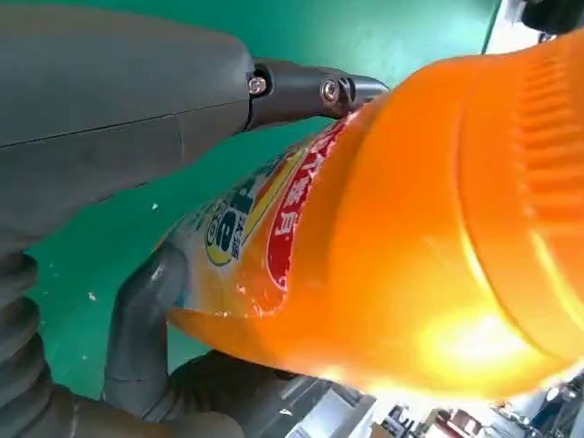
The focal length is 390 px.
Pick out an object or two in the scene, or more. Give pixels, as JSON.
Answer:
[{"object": "bottle", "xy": [455, 228]}]

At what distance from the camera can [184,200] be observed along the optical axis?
357 mm

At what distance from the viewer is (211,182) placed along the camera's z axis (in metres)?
0.371

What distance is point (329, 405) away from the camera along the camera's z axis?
1.652 m

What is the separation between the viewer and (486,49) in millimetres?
760

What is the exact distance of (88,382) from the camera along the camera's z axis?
364mm
